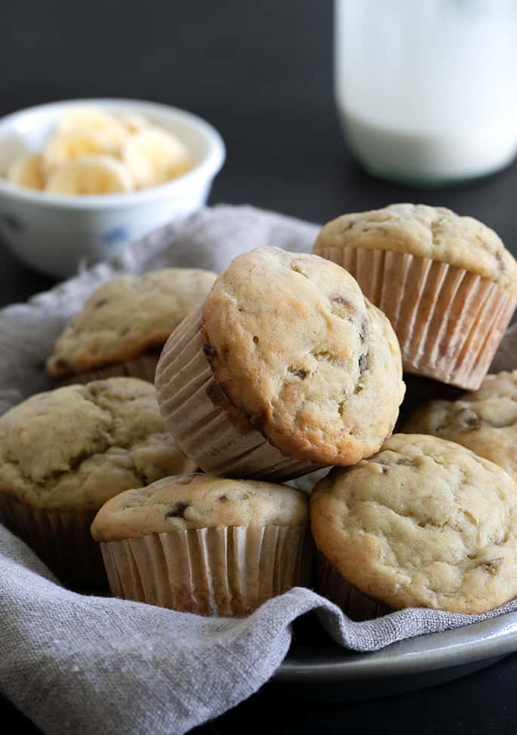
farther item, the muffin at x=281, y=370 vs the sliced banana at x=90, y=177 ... the sliced banana
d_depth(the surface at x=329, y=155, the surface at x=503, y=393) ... 38 cm
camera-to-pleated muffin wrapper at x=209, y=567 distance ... 40 cm
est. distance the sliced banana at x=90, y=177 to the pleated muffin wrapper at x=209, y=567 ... 30 cm
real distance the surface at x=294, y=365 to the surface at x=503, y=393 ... 9 cm
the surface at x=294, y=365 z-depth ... 40 cm
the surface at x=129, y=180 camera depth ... 66 cm
